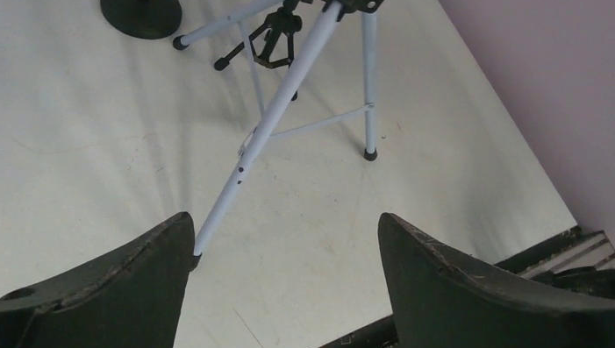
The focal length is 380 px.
Is the spot at <542, 64> less than 1200 mm out from the lens?
[a] No
[b] Yes
Answer: [b] Yes
Does the spot at <232, 327> or the spot at <525, 131> sit farther from the camera?
[a] the spot at <232, 327>
[b] the spot at <525, 131>
Answer: [b] the spot at <525, 131>
What depth does the camera see the spot at <409, 98> at?
[a] 708 mm
[b] 1061 mm
[c] 472 mm
Answer: [a] 708 mm
Distance from camera: which is greater, the spot at <367, 146> or the spot at <65, 117>?
[a] the spot at <367, 146>
[b] the spot at <65, 117>
Answer: [a] the spot at <367, 146>
Judge whether the spot at <440, 188> lies more than 400 mm away from the camera.
[a] Yes
[b] No
Answer: [a] Yes
how far is it the spot at <232, 327> to the spot at <65, 117>
[a] 165 mm
[b] 315 mm
[c] 46 mm
[d] 87 mm
Answer: [b] 315 mm
